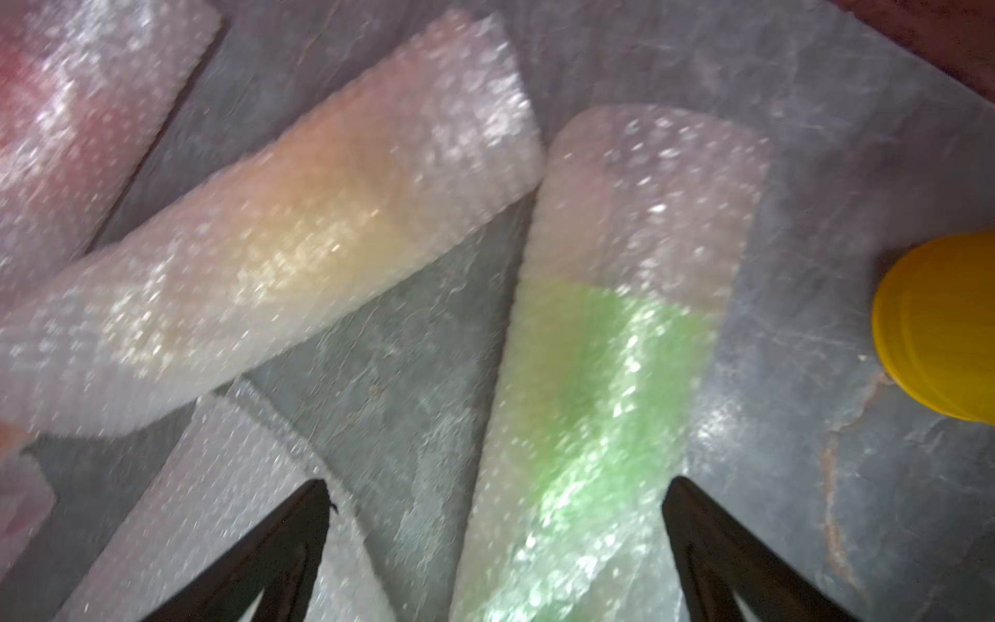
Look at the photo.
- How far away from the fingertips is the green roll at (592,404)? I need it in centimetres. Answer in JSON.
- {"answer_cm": 5.9}
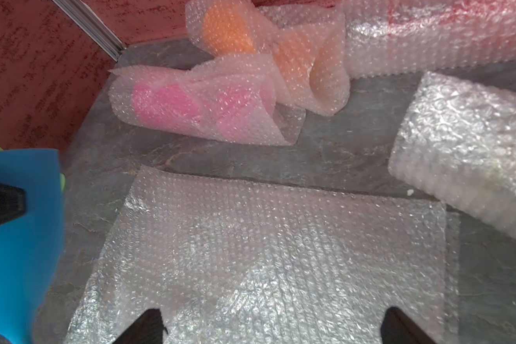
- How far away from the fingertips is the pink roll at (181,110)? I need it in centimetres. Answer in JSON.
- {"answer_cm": 31.6}
